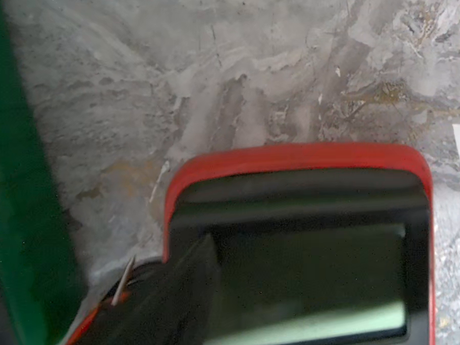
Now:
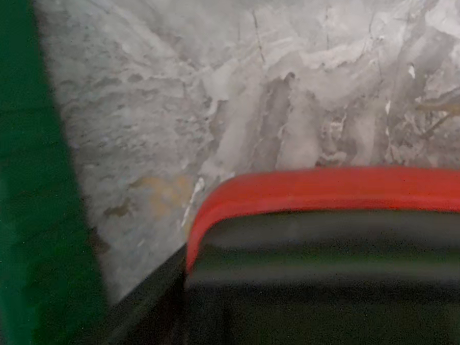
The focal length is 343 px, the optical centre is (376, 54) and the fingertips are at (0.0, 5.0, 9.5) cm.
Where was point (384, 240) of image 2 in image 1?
[314, 188]
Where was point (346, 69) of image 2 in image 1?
[287, 71]
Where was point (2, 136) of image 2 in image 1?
out of view
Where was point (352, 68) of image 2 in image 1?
[292, 70]
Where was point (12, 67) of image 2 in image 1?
out of view
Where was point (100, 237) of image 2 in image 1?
[73, 217]
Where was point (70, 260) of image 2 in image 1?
[53, 233]
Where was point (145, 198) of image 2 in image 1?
[116, 181]
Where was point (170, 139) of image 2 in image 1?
[139, 131]
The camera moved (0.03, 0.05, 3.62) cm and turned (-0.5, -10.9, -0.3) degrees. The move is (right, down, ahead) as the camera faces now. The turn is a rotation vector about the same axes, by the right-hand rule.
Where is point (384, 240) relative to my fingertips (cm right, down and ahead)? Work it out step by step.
Match in image 1: (314, 188)
Lens distortion: small
Corrected for the turn = (314, 188) rotated by (0.5, 10.9, 0.3) degrees = (379, 182)
Parallax in y = 182 - 240 = -58 px
Pixels from centre = 182 - 54 = 128 px
Depth = (focal length × move down - pixels from centre × move ahead) / parallax = (343 × 0.05 - 128 × 3.62) / (-58) = (17.15 - 463.36) / (-58) = -446.21 / (-58) = 7.7 cm
Right of the camera ≈ 0.2 cm
Down from the camera ≈ 3.9 cm
Offset = (right, down, depth) - fingertips = (0.2, 3.9, 7.7) - (0.0, 5.0, 9.5) = (0.2, -1.1, -1.8) cm
Between the fingers? no
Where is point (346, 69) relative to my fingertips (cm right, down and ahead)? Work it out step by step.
Match in image 1: (287, 71)
Lens distortion: small
Corrected for the turn = (287, 71) rotated by (0.5, 10.9, 0.3) degrees = (354, 67)
Parallax in x = 354 - 346 = 8 px, too small to triangulate
Depth ≈ 10.2 cm
Right of the camera = (x - centre x) × depth / focal length = (346 - 376) × 10.2 / 343 = -0.9 cm
Down from the camera = (y - centre y) × depth / focal length = (69 - 54) × 10.2 / 343 = 0.4 cm
Offset = (right, down, depth) - fingertips = (-0.9, 0.4, 10.2) - (0.0, 5.0, 9.5) = (-0.9, -4.6, 0.7) cm
Between the fingers? no
